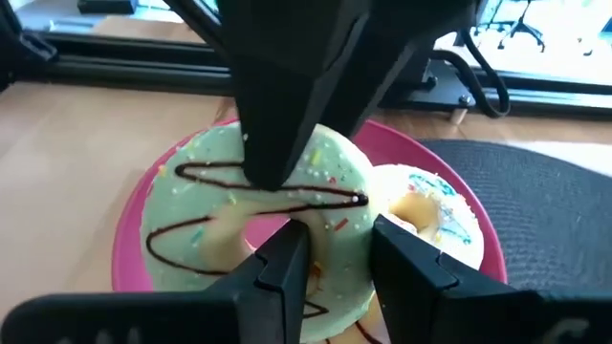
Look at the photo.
TCP correction for the pale-green donut at pixel (207, 225) (inches) = left 1.8, then up 0.1
